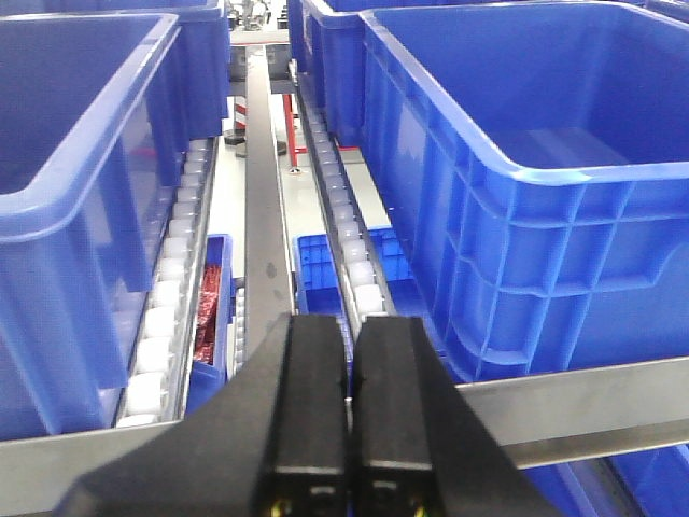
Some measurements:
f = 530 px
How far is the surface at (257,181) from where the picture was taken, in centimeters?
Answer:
approximately 62.5 cm
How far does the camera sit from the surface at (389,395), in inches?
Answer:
approximately 3.5 in
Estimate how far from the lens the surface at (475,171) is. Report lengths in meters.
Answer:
approximately 0.293 m
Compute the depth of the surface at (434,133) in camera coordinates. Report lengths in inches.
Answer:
approximately 14.2 in
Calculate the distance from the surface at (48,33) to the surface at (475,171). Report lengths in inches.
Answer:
approximately 19.0 in
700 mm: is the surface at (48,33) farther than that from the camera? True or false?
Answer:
false
